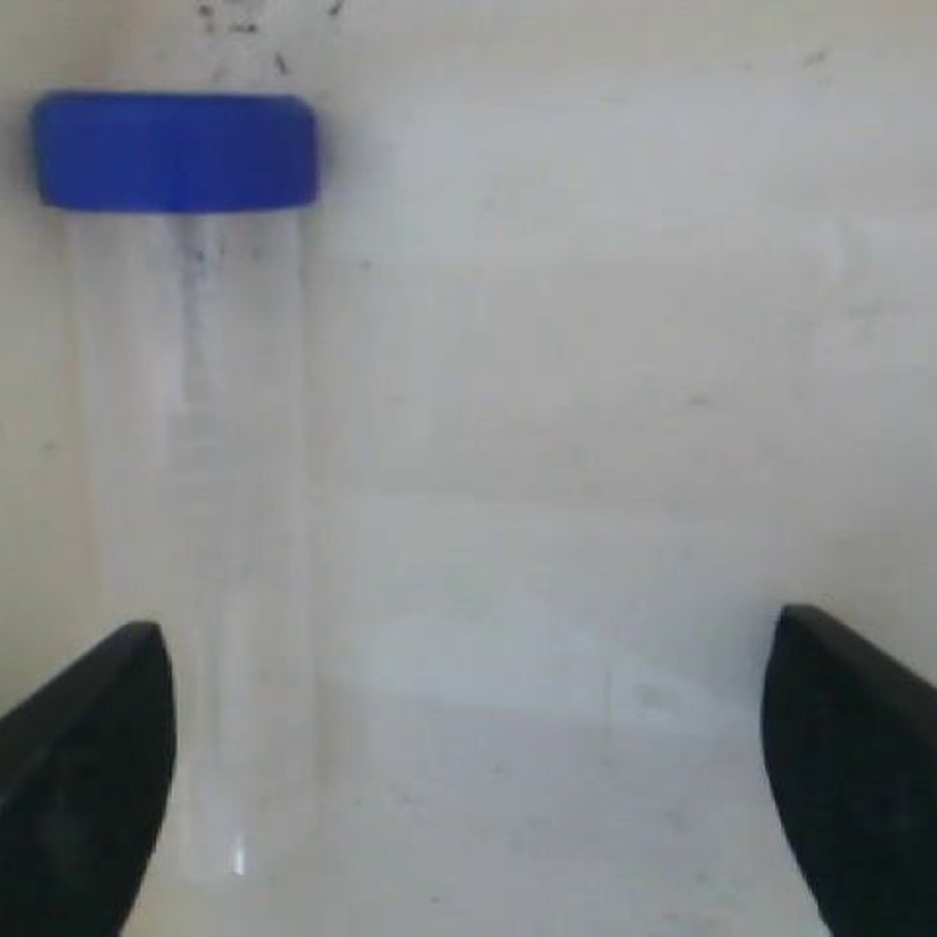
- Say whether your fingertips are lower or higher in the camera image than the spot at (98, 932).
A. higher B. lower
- A.
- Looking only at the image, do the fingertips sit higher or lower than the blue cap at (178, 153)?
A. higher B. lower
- B.
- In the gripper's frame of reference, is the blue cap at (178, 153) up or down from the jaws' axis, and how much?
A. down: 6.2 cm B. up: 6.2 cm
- B.
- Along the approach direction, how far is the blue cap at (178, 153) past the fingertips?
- 1.6 cm
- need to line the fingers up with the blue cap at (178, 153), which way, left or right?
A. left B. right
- A.
